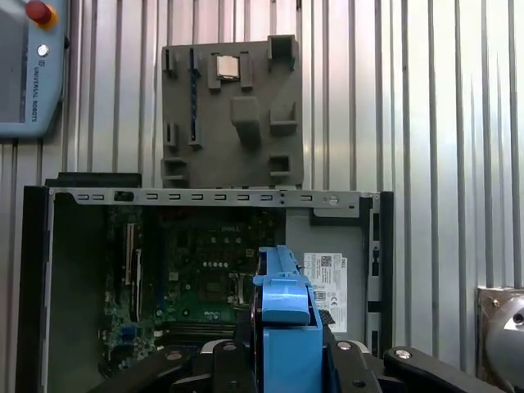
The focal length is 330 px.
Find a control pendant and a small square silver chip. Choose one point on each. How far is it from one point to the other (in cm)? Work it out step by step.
Control pendant: at (25, 74), depth: about 46.9 cm
Small square silver chip: at (227, 68), depth: about 47.6 cm
Difference across the image: about 29.4 cm
Depth difference = 47.6 - 46.9 = 0.7 cm
Distance = sqrt(difference across the image^2 + depth difference^2) = sqrt(29.4^2 + 0.7^2) = 29.4 cm
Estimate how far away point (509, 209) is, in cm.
47.7
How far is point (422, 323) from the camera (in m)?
0.47
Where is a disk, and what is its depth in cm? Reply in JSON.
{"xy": [285, 314], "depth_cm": 12.0}
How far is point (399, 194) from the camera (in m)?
0.48
